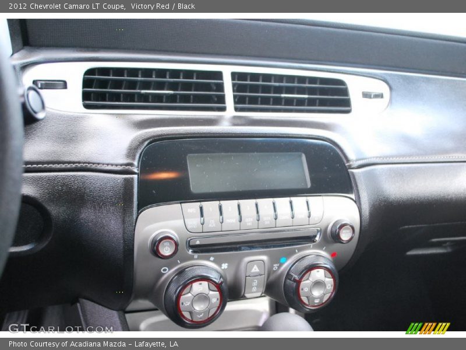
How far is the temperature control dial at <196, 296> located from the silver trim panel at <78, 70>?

258 millimeters

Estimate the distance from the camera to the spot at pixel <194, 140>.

701 millimeters

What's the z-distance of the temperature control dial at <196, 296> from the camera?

689 millimeters

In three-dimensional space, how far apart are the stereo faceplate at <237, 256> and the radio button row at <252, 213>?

51 millimeters

